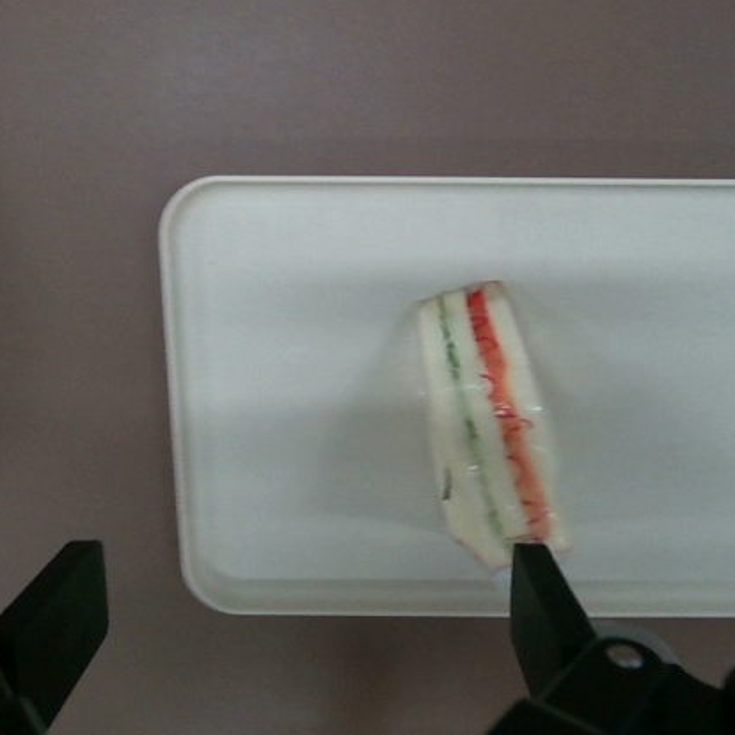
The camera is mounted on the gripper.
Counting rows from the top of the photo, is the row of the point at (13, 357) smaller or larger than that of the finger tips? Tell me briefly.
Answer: The row number is smaller for the point at (13, 357).
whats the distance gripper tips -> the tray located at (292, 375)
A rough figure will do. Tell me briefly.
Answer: Around 0.24 m to the tray located at (292, 375).
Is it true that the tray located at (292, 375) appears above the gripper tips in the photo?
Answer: Yes.
